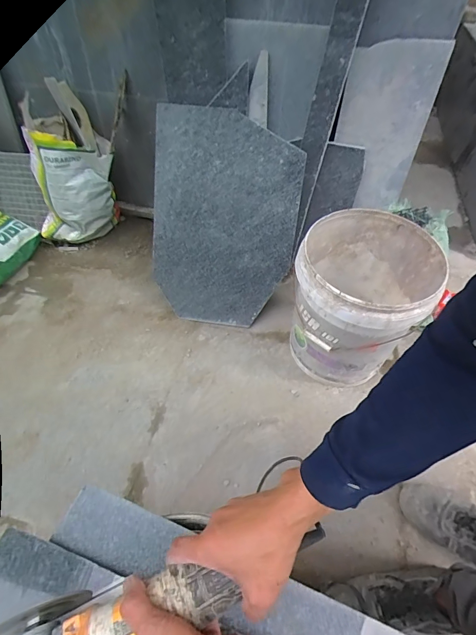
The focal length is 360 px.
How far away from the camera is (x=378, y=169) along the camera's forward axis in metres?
1.066

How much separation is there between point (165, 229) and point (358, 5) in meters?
0.711

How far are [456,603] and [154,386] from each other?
2.521ft

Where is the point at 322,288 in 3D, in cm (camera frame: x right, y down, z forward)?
(17.1, -5.9, 72.9)

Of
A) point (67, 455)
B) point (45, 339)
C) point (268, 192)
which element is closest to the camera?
point (67, 455)

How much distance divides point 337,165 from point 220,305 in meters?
0.555

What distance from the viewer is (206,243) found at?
1055 millimetres

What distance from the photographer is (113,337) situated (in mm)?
1101

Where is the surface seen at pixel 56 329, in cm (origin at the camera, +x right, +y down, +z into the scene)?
(-57.1, 3.6, 112.8)

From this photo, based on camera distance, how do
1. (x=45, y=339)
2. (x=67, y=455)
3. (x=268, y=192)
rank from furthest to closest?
(x=45, y=339) → (x=268, y=192) → (x=67, y=455)

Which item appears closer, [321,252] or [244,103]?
[321,252]

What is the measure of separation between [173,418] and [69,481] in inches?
10.79

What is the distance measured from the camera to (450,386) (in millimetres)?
279

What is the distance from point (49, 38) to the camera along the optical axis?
39.48 inches

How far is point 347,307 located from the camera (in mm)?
715

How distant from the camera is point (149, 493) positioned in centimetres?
80.7

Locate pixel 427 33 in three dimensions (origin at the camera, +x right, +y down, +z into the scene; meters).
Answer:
(0.461, -0.690, 0.871)

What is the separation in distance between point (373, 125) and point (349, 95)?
0.363 ft

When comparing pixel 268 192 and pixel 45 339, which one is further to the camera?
pixel 45 339

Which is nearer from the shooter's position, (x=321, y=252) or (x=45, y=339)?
(x=321, y=252)

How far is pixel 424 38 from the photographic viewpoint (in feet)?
2.888

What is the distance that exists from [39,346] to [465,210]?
1734 millimetres

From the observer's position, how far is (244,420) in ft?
3.079
